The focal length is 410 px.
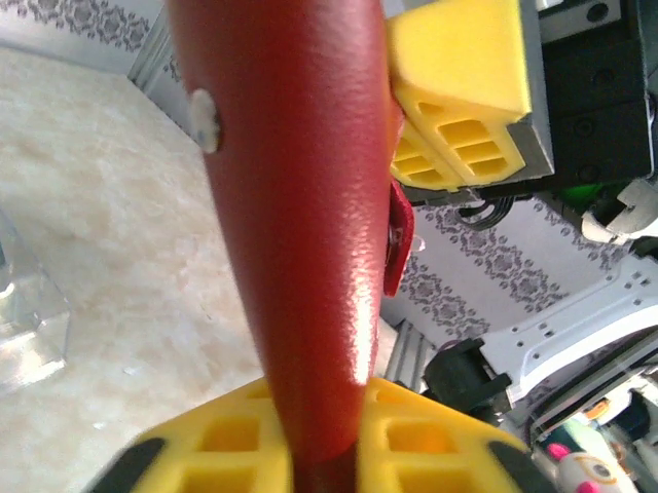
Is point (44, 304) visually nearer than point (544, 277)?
Yes

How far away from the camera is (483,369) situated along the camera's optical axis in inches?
16.22

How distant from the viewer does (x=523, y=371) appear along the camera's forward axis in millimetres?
399

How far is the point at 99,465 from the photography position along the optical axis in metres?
0.259

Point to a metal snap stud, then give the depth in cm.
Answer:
[206,117], 4.9 cm

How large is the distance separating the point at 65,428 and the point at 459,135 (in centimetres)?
29.7

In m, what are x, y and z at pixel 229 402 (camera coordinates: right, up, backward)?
(-0.018, -0.029, -0.077)

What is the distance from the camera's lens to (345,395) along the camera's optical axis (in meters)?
0.063

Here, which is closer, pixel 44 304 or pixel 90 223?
pixel 44 304

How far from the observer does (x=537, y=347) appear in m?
0.405

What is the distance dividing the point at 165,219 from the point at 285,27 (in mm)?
505

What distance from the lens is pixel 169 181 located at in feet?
1.918

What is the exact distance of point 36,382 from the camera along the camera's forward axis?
0.892 feet

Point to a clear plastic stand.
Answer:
(26, 318)

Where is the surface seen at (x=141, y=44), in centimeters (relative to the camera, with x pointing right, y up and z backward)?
(-35.4, 40.3, -78.5)

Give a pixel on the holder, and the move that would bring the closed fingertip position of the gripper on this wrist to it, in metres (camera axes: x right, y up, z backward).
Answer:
[298, 226], offset (-0.004, 0.037, 0.042)

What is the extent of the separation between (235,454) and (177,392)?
1.018 feet

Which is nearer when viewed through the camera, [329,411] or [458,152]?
[329,411]

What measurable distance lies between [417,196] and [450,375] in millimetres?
330

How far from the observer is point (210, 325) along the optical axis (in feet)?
1.386
